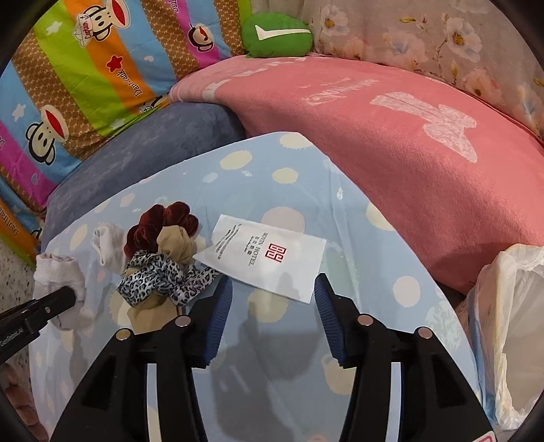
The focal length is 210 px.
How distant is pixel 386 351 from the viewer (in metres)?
0.056

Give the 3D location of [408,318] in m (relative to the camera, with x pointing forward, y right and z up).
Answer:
(0.141, 0.115, -0.076)

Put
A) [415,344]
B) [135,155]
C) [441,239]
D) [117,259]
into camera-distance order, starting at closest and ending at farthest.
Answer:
[415,344], [117,259], [441,239], [135,155]

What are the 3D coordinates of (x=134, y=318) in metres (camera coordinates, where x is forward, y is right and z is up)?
(0.153, -0.129, -0.083)

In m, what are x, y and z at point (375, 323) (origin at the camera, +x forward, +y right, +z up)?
(0.071, 0.041, -0.038)

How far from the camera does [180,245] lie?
17.8 centimetres

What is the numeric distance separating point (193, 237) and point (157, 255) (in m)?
0.073

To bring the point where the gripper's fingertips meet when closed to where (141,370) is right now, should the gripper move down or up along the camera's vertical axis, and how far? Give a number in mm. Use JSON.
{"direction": "down", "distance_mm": 20}

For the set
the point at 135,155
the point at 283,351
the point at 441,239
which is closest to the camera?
the point at 283,351

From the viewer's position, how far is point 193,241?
0.219 metres

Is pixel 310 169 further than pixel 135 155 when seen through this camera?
No

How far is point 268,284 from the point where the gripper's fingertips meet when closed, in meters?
0.053

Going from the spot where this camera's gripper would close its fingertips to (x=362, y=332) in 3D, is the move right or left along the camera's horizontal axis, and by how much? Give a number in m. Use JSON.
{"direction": "right", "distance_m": 0.033}

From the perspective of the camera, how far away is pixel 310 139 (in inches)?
14.30

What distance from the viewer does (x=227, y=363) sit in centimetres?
14.2

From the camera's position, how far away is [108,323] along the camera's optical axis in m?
0.167

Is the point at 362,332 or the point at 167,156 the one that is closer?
the point at 362,332

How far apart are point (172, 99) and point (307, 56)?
692mm

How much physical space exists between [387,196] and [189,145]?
498mm

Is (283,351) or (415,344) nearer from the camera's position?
(415,344)

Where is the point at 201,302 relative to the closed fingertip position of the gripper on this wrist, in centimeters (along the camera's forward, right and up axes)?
(-3.8, -3.5, 0.2)

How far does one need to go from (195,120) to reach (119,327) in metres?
0.542

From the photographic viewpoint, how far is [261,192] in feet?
0.835

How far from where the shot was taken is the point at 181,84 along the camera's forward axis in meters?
0.660

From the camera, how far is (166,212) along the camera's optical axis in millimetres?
186

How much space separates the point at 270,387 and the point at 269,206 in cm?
18.3

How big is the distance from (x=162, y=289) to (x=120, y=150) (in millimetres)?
617
